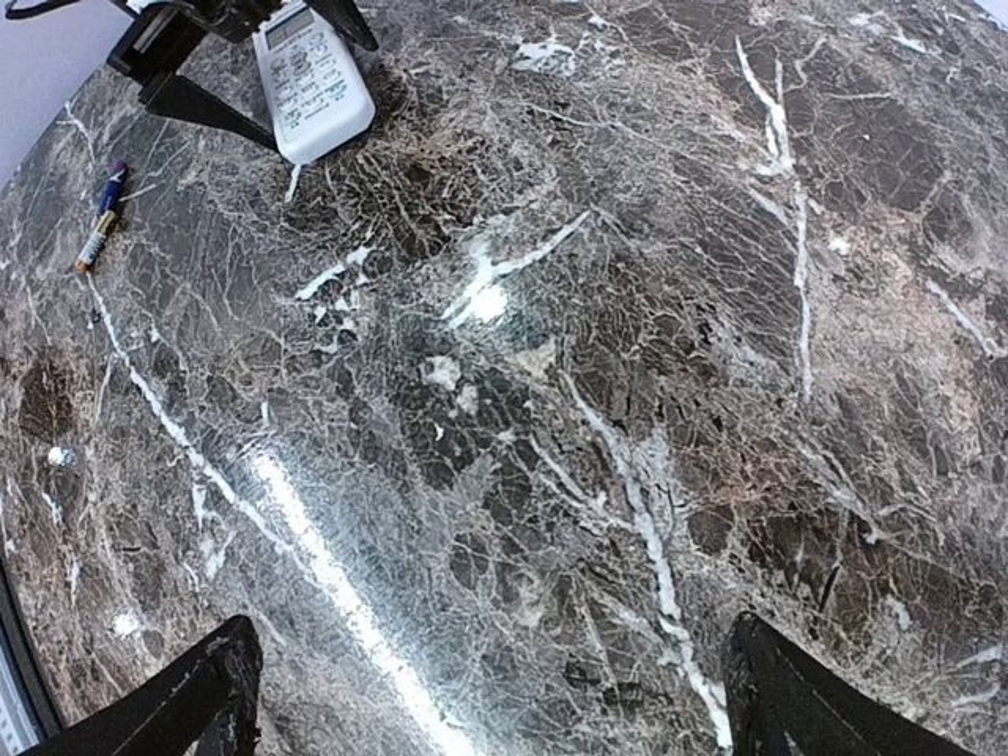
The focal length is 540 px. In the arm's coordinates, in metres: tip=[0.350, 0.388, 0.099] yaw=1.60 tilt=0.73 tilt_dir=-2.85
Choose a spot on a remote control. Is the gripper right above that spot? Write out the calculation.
Remote control: pixel (320, 101)
Going straight down, the gripper lands at: (550, 591)
Error right in the picture ≈ -0.095 m
Error up in the picture ≈ 0.209 m
Picture right, in the arm's axes = (cos(yaw), sin(yaw)) = (cos(1.60), sin(1.60)) = (-0.029, 1.000)
Picture up, in the arm's axes = (-sin(yaw), cos(yaw)) = (-1.000, -0.029)
Move = error right * picture right + error up * picture up = -0.095 * (-0.029, 1.000) + 0.209 * (-1.000, -0.029) = (-0.206, -0.101) m
Target = tip + move = (0.350, 0.388) + (-0.206, -0.101) = (0.144, 0.287) m
Distance to move = sqrt((-0.206)^2 + (-0.101)^2) = 0.229 m
Lined up (within 0.02 m)? 0.229 >= 0.02, so no
